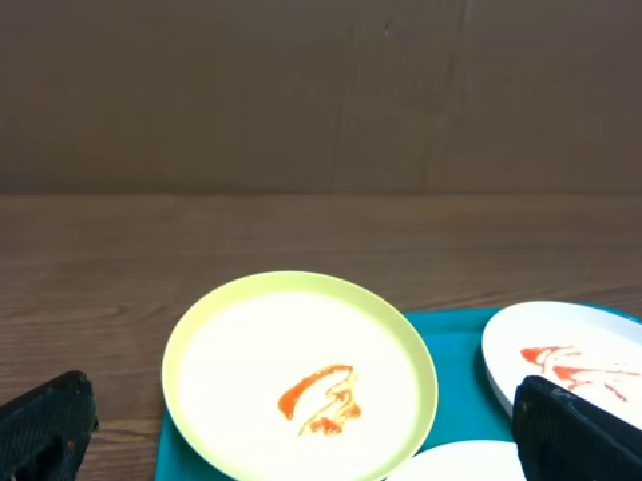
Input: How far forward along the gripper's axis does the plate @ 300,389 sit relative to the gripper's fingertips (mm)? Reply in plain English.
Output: 151 millimeters ahead.
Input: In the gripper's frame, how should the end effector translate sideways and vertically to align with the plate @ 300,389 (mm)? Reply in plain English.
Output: It's 2 millimeters left and 149 millimeters down in the gripper's frame.
